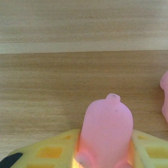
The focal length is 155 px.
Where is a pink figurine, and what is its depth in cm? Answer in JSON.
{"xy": [105, 133], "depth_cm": 7.4}
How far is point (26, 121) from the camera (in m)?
0.10
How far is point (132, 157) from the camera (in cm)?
7.3
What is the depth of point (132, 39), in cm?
12.6
